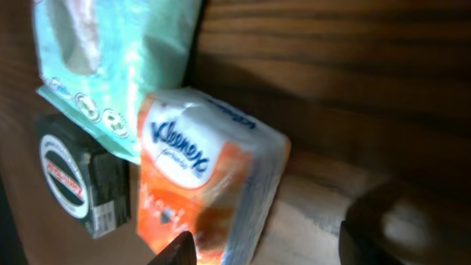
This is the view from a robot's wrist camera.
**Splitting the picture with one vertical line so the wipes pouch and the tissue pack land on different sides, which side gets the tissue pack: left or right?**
Right.

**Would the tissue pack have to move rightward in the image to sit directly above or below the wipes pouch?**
No.

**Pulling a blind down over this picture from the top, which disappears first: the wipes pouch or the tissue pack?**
The wipes pouch.

